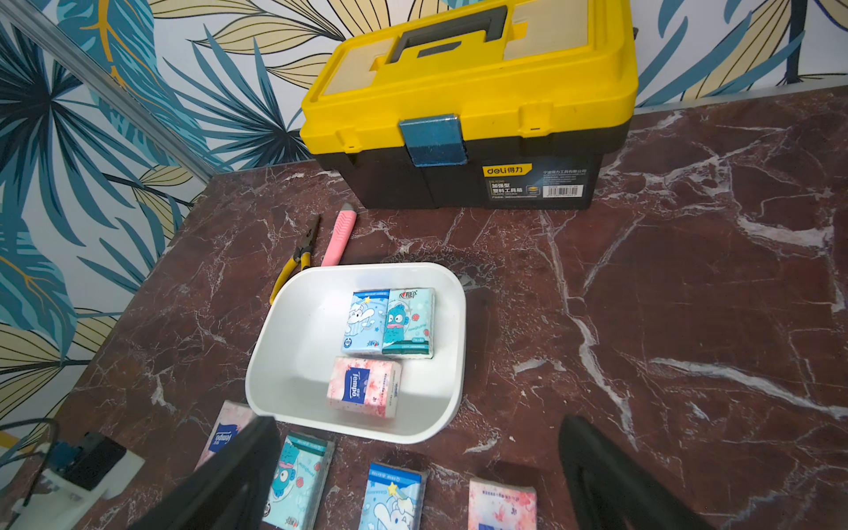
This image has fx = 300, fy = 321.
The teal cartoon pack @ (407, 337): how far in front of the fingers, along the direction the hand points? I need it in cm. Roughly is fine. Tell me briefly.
Looks like 20 cm.
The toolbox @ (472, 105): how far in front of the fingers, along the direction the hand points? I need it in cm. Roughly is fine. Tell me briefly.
Looks like 26 cm.
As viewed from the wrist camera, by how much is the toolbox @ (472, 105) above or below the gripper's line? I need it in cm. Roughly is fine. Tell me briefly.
Roughly 8 cm up.
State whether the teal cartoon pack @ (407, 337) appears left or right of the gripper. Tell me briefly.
I'm going with left.
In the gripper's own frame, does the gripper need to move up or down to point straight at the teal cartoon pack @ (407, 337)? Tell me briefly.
It's down.
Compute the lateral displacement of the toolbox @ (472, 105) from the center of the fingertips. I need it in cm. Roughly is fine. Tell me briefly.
Should be 5 cm to the right.
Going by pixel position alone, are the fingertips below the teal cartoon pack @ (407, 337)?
Yes.
